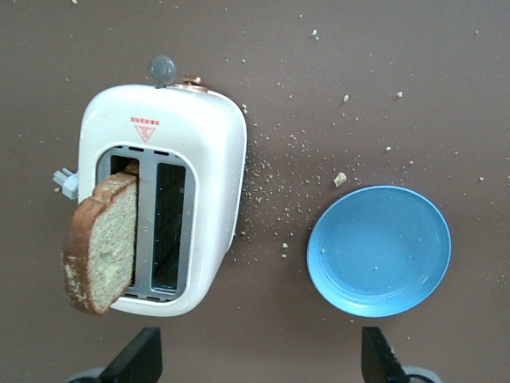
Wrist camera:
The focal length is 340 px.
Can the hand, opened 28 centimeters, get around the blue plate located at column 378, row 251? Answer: yes
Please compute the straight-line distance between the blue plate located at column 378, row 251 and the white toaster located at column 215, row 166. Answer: 28.7 centimeters
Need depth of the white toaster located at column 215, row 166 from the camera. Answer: 29.9 centimeters
